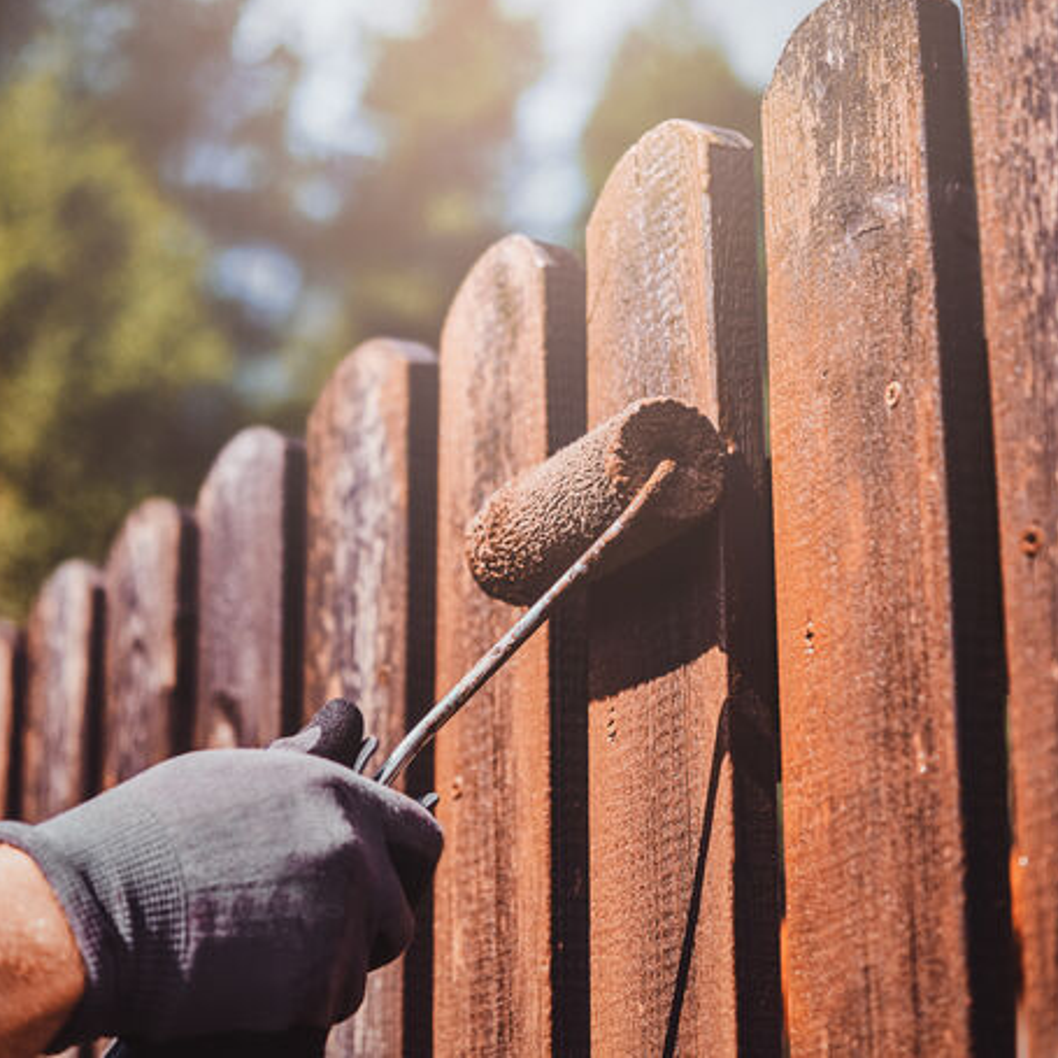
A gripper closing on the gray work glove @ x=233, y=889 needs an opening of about 0.10 m.
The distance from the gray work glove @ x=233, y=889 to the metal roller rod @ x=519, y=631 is 0.17 m.
